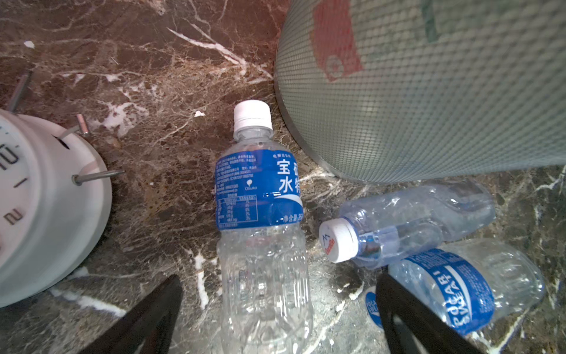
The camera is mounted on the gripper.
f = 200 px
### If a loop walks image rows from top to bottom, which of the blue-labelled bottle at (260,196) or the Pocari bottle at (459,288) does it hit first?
the blue-labelled bottle

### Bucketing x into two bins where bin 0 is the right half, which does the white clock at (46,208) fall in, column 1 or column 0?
column 1

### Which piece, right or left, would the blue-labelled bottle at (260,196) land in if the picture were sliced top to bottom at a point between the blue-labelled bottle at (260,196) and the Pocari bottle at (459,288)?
left

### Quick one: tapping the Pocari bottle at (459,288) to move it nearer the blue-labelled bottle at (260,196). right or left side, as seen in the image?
right

